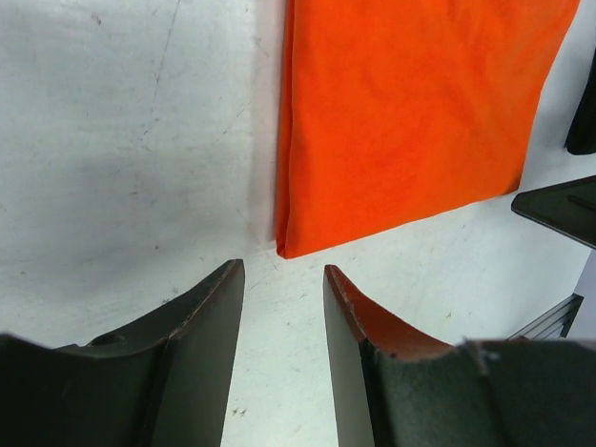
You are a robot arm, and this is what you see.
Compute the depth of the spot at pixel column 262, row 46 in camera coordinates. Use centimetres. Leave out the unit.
15.7
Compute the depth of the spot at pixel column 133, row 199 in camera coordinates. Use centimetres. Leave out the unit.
14.8
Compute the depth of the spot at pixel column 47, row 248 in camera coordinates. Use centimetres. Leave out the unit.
13.5
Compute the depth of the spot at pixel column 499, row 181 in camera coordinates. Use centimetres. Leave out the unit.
29.0
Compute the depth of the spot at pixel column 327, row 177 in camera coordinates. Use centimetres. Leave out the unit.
18.5
